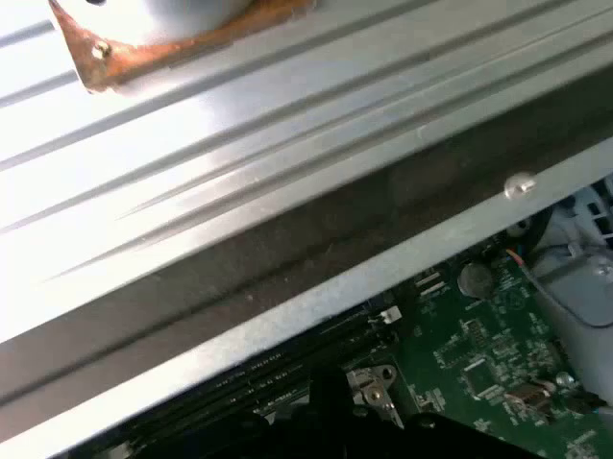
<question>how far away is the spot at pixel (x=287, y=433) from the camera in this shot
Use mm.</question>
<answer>96 millimetres</answer>
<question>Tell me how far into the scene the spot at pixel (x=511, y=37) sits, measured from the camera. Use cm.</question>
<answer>22.7 centimetres</answer>
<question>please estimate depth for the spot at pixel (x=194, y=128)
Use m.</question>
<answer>0.205 metres</answer>
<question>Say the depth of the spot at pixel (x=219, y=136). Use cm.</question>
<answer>20.6 centimetres</answer>
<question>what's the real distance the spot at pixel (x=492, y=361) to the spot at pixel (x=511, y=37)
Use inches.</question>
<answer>7.5 inches</answer>
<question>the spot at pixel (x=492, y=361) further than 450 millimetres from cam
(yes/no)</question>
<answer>No</answer>
